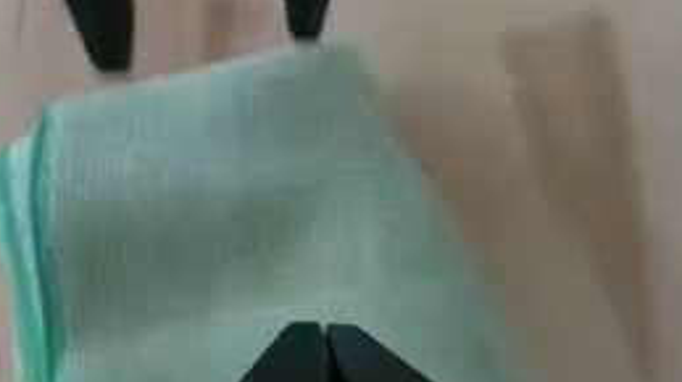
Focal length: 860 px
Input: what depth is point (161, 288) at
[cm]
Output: around 23 centimeters
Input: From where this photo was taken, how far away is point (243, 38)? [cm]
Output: around 29 centimeters
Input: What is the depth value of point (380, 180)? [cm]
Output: around 24 centimeters
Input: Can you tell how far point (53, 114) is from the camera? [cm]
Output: around 26 centimeters
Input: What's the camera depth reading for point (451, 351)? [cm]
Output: around 21 centimeters
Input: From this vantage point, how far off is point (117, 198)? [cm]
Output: around 24 centimeters
